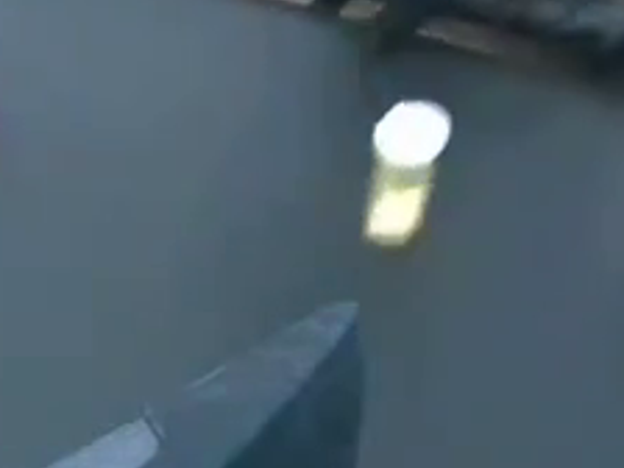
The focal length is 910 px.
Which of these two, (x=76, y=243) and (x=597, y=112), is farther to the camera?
(x=597, y=112)

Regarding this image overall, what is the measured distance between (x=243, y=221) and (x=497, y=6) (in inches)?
8.09

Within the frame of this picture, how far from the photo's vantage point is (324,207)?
42.6 centimetres

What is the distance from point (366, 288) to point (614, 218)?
0.442ft

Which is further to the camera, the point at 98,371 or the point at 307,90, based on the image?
the point at 307,90

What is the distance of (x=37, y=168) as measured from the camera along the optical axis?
1.406ft

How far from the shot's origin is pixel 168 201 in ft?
1.38

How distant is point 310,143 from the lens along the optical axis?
45.1 centimetres

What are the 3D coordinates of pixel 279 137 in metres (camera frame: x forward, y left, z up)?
(0.452, 0.014, 0.047)

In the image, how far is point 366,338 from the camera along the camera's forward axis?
0.38 metres

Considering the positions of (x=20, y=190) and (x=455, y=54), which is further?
(x=455, y=54)

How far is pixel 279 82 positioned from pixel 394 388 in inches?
7.28

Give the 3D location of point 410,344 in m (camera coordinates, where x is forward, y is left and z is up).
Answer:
(0.382, -0.042, -0.046)

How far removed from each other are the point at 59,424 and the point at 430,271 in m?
0.16

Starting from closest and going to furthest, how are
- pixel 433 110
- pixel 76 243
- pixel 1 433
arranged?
pixel 1 433 < pixel 76 243 < pixel 433 110

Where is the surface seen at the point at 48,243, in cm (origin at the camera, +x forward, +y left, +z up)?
(40.2, 10.5, -0.3)

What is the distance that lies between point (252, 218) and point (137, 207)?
4.9 cm

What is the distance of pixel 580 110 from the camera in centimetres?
48.5

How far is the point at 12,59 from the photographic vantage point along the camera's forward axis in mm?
472

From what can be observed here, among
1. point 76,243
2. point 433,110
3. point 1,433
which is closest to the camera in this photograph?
point 1,433

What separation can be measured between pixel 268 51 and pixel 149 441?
43.1 cm

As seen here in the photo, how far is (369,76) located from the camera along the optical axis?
19.18 inches

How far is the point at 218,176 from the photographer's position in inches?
17.03
